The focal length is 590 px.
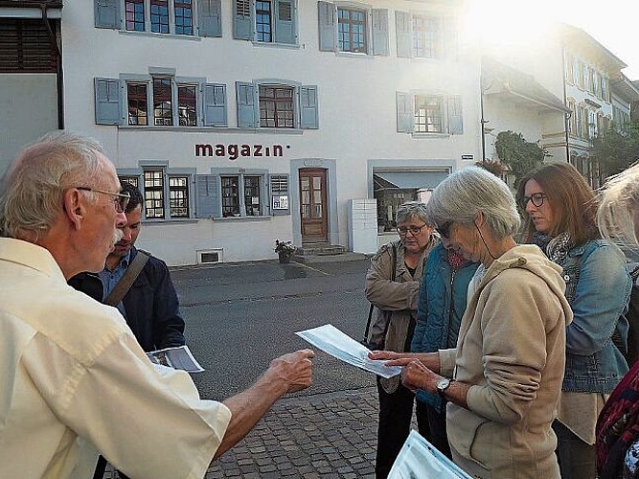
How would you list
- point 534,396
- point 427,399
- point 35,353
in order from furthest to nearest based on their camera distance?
point 427,399, point 534,396, point 35,353

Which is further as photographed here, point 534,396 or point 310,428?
point 310,428

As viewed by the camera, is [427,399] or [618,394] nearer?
[618,394]

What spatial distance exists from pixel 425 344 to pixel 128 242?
5.62ft

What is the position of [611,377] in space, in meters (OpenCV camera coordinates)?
(1.22, 0.58, 2.53)

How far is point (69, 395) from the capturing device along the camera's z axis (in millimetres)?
1235

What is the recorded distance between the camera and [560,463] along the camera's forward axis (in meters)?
2.62

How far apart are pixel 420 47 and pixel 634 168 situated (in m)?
21.9

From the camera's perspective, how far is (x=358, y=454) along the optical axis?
14.2 ft

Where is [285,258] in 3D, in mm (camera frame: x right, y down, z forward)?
(-1100, 594, 18766)

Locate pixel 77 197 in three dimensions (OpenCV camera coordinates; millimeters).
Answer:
(-642, -110, 1543)

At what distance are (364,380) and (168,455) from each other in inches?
200

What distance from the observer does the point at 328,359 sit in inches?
277

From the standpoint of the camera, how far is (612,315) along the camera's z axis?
2.52m

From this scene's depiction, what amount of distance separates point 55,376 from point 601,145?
34.4m

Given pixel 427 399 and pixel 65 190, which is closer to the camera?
pixel 65 190

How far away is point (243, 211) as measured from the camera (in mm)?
19313

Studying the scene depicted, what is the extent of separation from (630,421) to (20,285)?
55.0 inches

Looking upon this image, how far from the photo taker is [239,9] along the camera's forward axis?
756 inches

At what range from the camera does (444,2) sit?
71.9 ft

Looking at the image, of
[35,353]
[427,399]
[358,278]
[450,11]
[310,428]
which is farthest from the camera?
[450,11]

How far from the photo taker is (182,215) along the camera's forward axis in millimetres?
18649

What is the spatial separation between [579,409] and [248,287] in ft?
39.0
